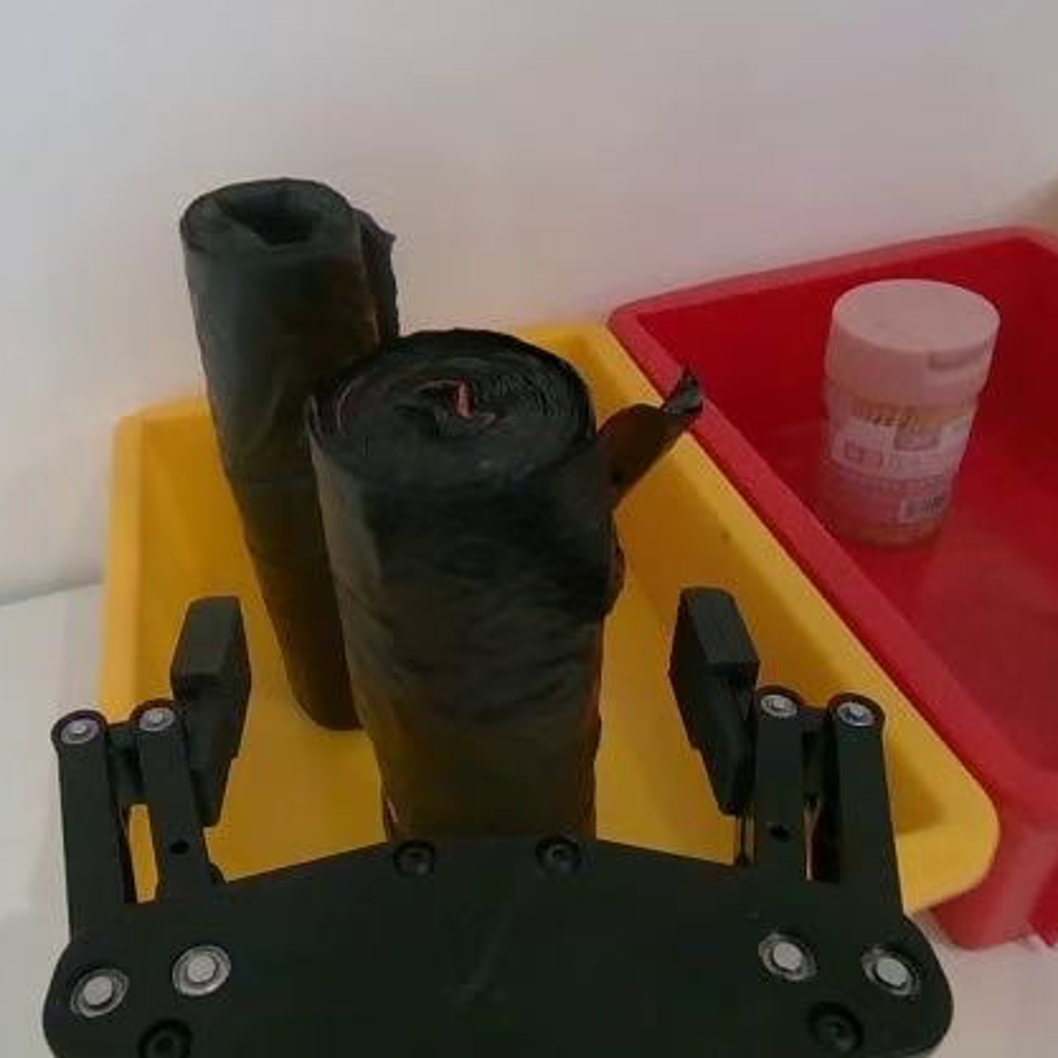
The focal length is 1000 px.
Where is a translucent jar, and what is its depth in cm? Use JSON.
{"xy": [909, 341], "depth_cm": 31.4}
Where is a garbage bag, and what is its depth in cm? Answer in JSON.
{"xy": [290, 272], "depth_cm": 21.7}
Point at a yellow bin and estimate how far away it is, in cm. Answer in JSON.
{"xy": [300, 803], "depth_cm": 29.9}
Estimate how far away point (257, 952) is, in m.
0.103
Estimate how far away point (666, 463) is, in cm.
30.6
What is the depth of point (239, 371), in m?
0.235
